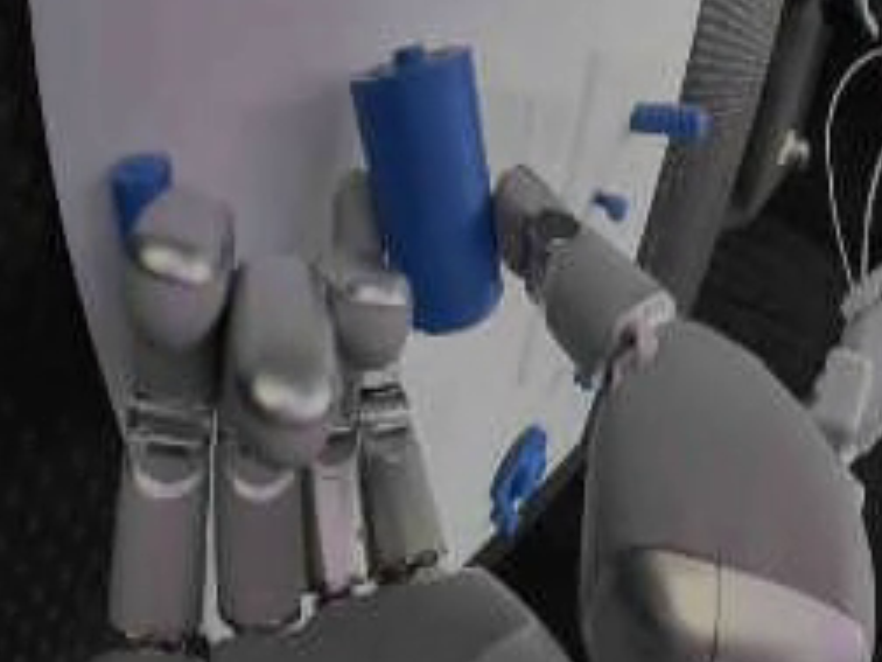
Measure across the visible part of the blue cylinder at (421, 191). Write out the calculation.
Actual span ≈ 3.1 cm
Edges: (374, 199), (488, 180)
Span in pixels = sqrt((488 - 374)^2 + (199 - 180)^2) = 116 px
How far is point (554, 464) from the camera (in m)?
0.467
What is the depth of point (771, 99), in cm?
119.7
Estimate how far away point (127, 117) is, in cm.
9.4
